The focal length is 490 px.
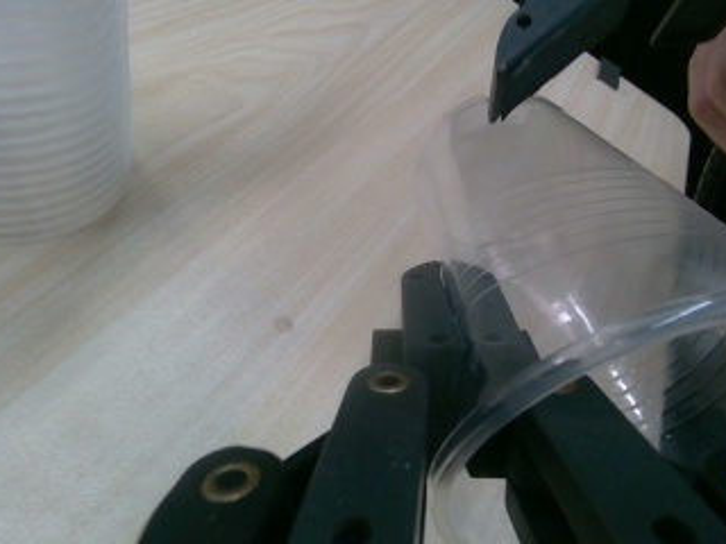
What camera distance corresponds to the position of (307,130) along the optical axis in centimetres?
23.4

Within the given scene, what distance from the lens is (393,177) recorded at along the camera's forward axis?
0.24 meters

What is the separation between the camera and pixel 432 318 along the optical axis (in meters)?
0.09

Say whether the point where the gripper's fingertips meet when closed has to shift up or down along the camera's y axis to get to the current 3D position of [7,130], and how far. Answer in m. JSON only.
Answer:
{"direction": "up", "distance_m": 0.043}

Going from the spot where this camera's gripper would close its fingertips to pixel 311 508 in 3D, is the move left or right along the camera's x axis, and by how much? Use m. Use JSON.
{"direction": "left", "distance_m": 0.023}

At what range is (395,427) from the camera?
0.06m

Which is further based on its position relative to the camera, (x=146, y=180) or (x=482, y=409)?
(x=146, y=180)

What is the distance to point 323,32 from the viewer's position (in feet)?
0.95

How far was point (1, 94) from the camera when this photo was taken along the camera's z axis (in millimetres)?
122

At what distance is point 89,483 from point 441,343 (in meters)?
0.10

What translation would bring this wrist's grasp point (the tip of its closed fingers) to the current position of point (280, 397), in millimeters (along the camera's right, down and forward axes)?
(-43, 32, 45)

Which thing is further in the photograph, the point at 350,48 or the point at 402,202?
the point at 350,48

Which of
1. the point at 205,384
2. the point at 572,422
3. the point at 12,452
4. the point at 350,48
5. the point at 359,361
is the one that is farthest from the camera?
the point at 350,48

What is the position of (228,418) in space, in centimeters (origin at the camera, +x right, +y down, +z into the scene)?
(-4.0, 4.3, 14.9)

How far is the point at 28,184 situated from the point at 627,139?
36.8 cm

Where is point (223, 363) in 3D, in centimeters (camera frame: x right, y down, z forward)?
(-4.3, 2.9, 15.8)

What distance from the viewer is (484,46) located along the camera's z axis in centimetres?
35.8

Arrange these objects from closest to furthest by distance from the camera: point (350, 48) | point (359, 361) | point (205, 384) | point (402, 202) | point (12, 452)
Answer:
point (12, 452), point (205, 384), point (359, 361), point (402, 202), point (350, 48)

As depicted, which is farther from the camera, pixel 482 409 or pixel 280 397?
pixel 280 397

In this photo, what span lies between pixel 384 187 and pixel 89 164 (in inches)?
4.75

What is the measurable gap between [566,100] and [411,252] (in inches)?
8.87

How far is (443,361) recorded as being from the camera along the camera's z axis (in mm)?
79

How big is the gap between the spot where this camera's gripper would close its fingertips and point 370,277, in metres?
0.09

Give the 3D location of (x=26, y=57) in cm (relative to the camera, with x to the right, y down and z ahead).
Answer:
(-7.7, -4.9, 11.8)

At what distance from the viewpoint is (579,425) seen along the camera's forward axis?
2.36 inches

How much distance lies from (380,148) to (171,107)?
95mm

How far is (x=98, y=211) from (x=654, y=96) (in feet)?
1.48
